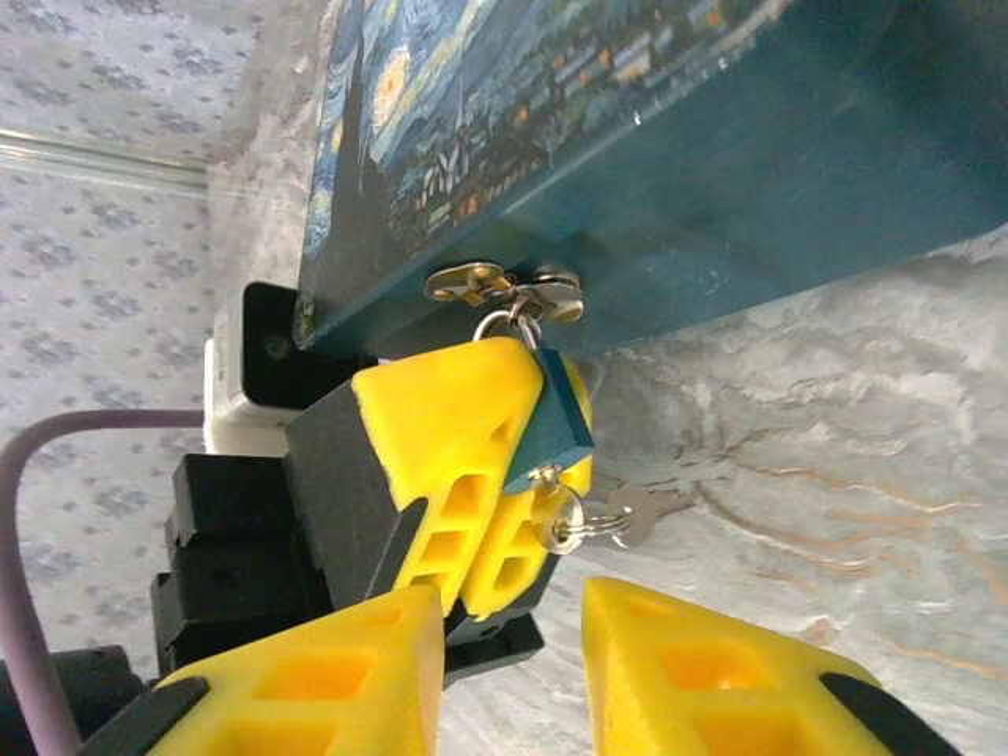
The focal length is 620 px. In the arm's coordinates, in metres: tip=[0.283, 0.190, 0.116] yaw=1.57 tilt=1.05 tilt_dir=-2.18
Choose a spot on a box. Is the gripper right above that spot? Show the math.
Box: pixel (709, 174)
Going straight down, the gripper lands at: (847, 533)
Gap right in the image ~ 0.024 m (measured in the arm's xy plane; from this camera angle, the point appears left of the landing spot)
Gap up in the image ~ 0.065 m
Image right, in the arm's axes = (cos(yaw), sin(yaw)) = (cos(1.57), sin(1.57)) = (0.001, 1.000)
Image up, in the arm's axes = (-sin(yaw), cos(yaw)) = (-1.000, 0.001)
Move = gap right * image right + gap up * image up = 0.024 * (0.001, 1.000) + 0.065 * (-1.000, 0.001) = (-0.065, 0.024) m
Goal = tip + move = (0.283, 0.190) + (-0.065, 0.024) = (0.218, 0.214) m
Distance to move = sqrt((-0.065)**2 + 0.024**2) = 0.069 m
Lined up (within 0.02 m)? 0.069 >= 0.02, so no
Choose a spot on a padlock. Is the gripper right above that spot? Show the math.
Padlock: pixel (555, 413)
Going straight down, the gripper lands at: (847, 533)
Gap right in the image ~ -0.020 m
Gap up in the image ~ 0.031 m
Image right, in the arm's axes = (cos(yaw), sin(yaw)) = (cos(1.57), sin(1.57)) = (0.001, 1.000)
Image up, in the arm's axes = (-sin(yaw), cos(yaw)) = (-1.000, 0.001)
Move = gap right * image right + gap up * image up = -0.020 * (0.001, 1.000) + 0.031 * (-1.000, 0.001) = (-0.031, -0.020) m
Goal = tip + move = (0.283, 0.190) + (-0.031, -0.020) = (0.252, 0.170) m
Distance to move = sqrt((-0.031)**2 + (-0.020)**2) = 0.037 m
Lined up (within 0.02 m)? 0.037 >= 0.02, so no
